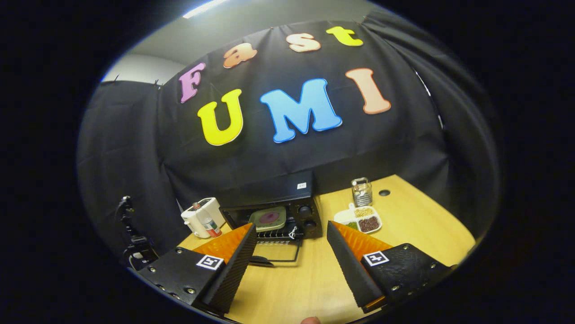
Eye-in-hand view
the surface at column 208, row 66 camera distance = 68 cm
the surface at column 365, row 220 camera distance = 42 cm
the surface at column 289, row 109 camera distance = 66 cm
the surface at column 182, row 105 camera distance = 78 cm
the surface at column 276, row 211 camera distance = 52 cm
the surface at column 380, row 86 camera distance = 55 cm
